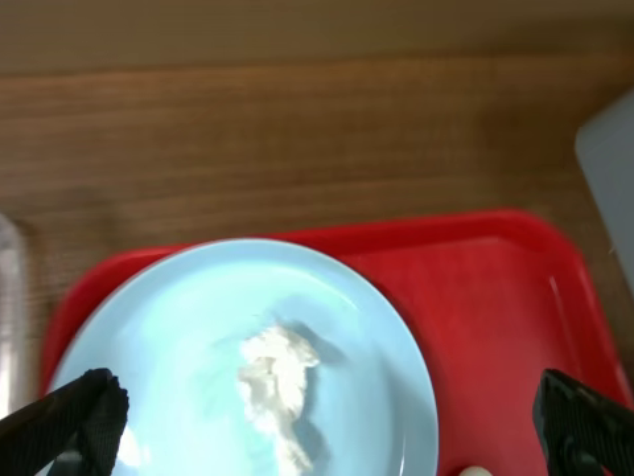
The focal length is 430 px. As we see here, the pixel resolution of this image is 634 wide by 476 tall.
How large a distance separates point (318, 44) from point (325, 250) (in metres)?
0.144

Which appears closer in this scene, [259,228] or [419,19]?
[259,228]

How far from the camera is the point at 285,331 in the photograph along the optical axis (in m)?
0.233

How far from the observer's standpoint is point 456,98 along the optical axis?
297 mm

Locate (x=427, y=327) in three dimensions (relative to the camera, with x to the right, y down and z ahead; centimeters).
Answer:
(6.3, 5.1, 24.2)

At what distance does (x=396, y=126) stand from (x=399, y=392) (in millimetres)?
168

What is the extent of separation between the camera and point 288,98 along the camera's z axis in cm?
28.7

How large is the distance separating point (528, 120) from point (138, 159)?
0.860 feet

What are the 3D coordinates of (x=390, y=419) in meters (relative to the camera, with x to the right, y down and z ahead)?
(0.038, 0.094, 0.221)

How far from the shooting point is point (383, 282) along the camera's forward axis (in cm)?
24.8

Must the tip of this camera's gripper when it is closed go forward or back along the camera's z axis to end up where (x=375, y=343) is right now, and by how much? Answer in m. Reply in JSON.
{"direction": "forward", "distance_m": 0.132}

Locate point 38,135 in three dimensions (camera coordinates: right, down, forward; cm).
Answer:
(-16.9, -6.2, 26.5)

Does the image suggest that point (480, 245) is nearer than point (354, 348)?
No

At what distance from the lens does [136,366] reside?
221 millimetres

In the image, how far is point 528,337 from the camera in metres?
0.245

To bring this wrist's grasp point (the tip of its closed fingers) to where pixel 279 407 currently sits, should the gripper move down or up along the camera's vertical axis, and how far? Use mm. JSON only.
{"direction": "down", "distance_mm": 54}

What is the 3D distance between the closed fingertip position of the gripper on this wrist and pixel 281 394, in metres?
0.138

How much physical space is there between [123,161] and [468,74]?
0.241 m

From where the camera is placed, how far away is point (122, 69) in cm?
28.3

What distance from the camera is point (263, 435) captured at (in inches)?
8.56

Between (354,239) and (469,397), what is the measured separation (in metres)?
0.107

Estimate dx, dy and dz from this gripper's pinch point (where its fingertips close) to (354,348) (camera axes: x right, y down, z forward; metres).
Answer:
(0.019, 0.026, 0.136)

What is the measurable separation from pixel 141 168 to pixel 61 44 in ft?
0.288

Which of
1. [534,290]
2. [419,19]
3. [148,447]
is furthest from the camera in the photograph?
[419,19]

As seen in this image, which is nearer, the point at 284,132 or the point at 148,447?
the point at 148,447

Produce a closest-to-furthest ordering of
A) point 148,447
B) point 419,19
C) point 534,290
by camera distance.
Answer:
1. point 148,447
2. point 534,290
3. point 419,19

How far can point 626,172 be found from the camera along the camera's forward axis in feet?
0.834
